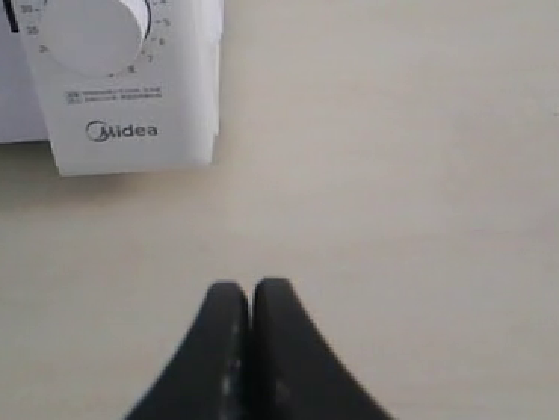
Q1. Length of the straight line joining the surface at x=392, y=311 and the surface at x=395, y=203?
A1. It's about 7.0 cm.

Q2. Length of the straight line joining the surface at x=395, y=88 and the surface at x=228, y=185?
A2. It's about 13.1 cm.

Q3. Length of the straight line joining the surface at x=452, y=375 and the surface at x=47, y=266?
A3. It's about 19.1 cm.

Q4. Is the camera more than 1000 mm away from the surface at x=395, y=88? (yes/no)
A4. No

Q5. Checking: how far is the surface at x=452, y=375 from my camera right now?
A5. About 30.6 cm.

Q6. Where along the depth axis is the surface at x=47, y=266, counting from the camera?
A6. It's roughly 36.1 cm from the lens.

